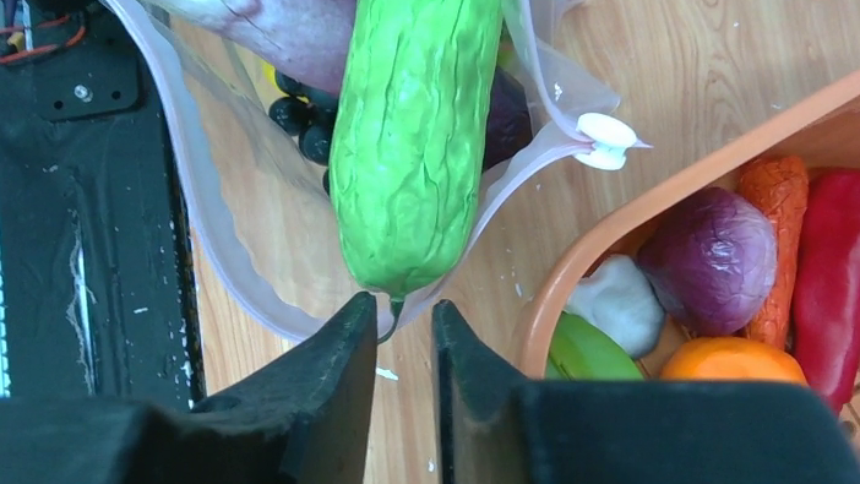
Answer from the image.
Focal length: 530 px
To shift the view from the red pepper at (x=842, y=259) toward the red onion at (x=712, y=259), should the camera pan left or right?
left

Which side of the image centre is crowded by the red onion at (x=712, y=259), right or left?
right

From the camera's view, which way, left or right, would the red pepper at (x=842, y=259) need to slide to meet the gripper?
left

